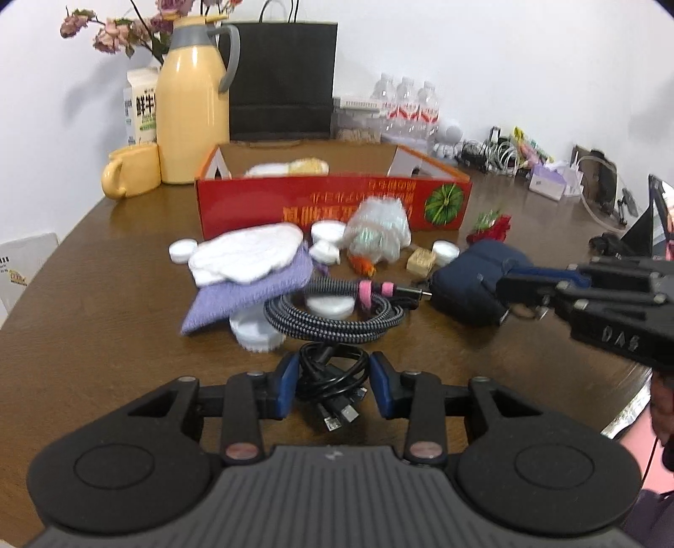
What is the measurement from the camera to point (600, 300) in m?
0.12

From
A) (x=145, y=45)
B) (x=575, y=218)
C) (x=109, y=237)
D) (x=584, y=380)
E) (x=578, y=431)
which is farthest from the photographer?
(x=575, y=218)

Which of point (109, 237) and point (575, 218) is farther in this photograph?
point (575, 218)

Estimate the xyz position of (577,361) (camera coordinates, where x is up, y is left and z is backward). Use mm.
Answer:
(-69, -209, -207)

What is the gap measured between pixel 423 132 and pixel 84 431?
875 millimetres

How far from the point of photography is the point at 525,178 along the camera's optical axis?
2.678 ft

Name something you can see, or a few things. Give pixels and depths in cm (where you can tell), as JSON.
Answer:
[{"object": "braided cable", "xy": [332, 314]}, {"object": "table", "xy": [105, 329], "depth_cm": 19.9}]

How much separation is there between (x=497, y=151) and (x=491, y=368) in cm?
84.9

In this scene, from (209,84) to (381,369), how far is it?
51.8 cm

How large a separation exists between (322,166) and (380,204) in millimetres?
151

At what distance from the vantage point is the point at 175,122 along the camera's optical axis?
42.8cm

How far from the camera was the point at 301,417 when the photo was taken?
165mm

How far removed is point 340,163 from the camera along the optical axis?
52.6 cm

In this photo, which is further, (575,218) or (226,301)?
(575,218)

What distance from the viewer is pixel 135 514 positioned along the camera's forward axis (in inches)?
1.35

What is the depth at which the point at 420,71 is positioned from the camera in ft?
2.29

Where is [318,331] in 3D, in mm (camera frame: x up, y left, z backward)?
(-27, 9, -169)

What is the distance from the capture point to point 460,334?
230 millimetres
